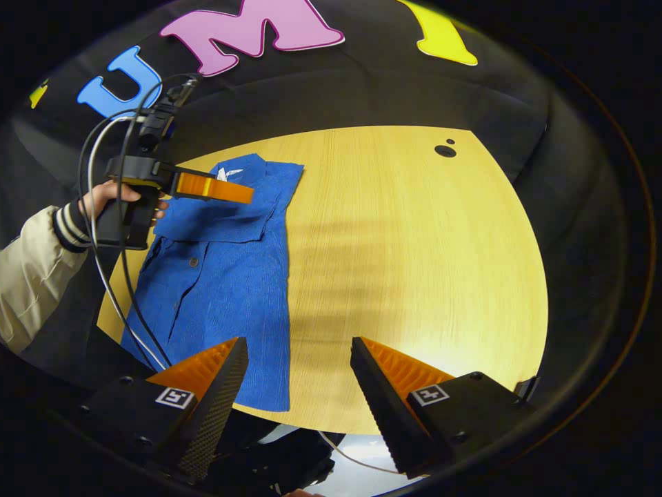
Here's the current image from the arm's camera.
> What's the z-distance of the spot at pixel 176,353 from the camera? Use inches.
About 10.5 in from the camera.
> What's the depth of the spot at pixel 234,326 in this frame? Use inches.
Roughly 11.9 in from the viewpoint.
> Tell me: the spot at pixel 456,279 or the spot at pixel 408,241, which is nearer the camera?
the spot at pixel 456,279
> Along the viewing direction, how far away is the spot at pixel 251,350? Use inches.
That's 11.0 in.
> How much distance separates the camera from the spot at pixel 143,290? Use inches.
Close to 14.5 in.
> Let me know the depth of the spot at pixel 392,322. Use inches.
Depth: 11.4 in.
